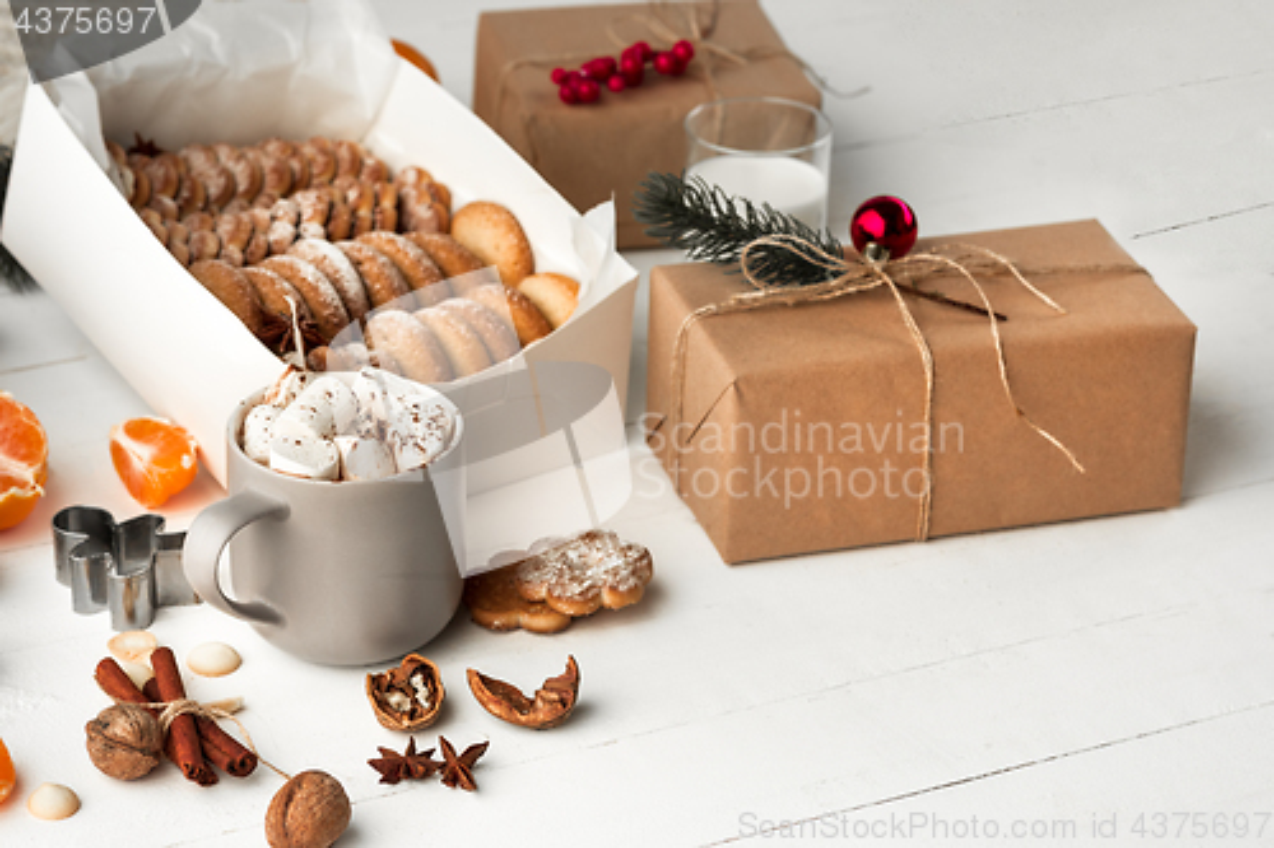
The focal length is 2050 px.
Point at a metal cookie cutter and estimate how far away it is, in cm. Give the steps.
Position in the image: (121, 566)
Edges: (54, 530), (197, 602)
Size in the image = sqrt((197 - 54)**2 + (602 - 530)**2) = 160 px
Actual size ~ 6.6 cm
Depth = focal length * actual size / size in the image = 2050 * 6.6 / 160 = 84.6 cm
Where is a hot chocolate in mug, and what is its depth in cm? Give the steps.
Position in the image: (335, 553)
Edges: (184, 551), (454, 553)
Size in the image = sqrt((454 - 184)**2 + (553 - 551)**2) = 270 px
Actual size ~ 10.4 cm
Depth = focal length * actual size / size in the image = 2050 * 10.4 / 270 = 79.0 cm
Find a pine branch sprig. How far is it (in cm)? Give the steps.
Position in the image: (730, 230)
Edges: (635, 197), (831, 273)
Size in the image = sqrt((831 - 635)**2 + (273 - 197)**2) = 210 px
Actual size ~ 9.5 cm
Depth = focal length * actual size / size in the image = 2050 * 9.5 / 210 = 92.7 cm
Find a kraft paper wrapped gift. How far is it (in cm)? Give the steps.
Position in the image: (862, 401)
Edges: (648, 431), (1188, 375)
Size in the image = sqrt((1188 - 648)**2 + (431 - 375)**2) = 543 px
Actual size ~ 23.2 cm
Depth = focal length * actual size / size in the image = 2050 * 23.2 / 543 = 87.6 cm
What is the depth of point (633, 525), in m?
0.91
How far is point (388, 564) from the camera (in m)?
0.79
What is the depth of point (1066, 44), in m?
0.87
